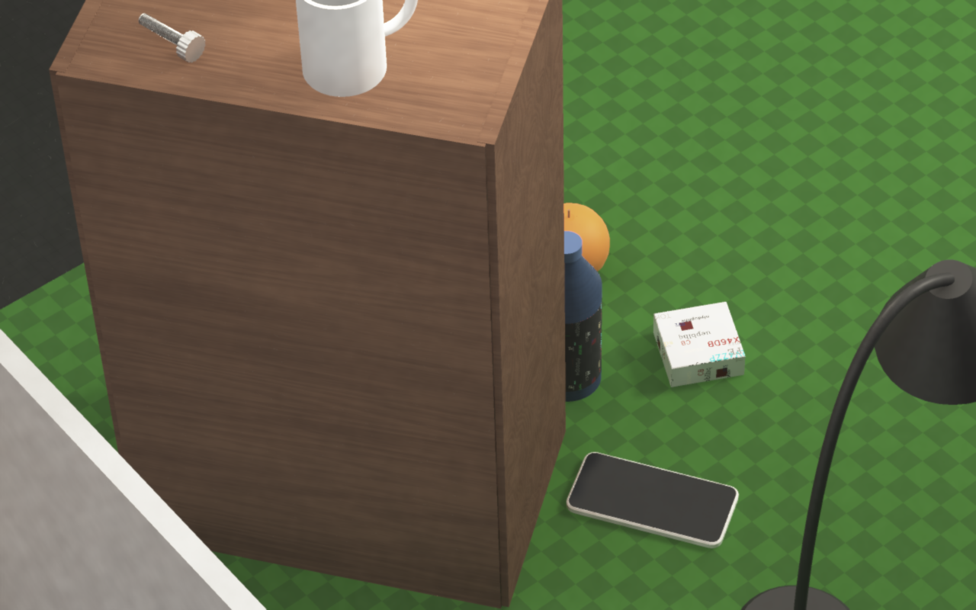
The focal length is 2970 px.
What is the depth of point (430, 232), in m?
2.41
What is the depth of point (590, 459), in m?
2.87
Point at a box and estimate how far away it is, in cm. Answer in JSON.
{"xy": [698, 344], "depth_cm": 294.3}
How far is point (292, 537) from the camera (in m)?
2.77
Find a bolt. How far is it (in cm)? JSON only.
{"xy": [184, 43], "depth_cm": 238.1}
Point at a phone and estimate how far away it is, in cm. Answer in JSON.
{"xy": [653, 499], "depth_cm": 283.8}
